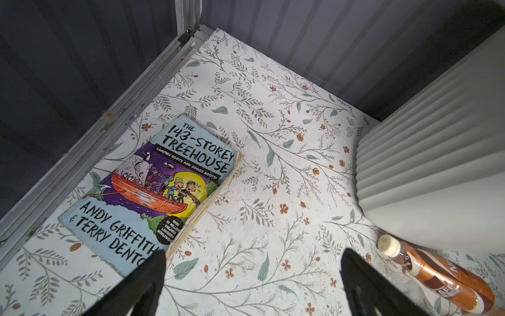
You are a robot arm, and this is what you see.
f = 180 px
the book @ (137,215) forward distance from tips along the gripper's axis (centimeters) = 10.7
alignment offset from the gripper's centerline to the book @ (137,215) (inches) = 5.5 left, 2.7 down
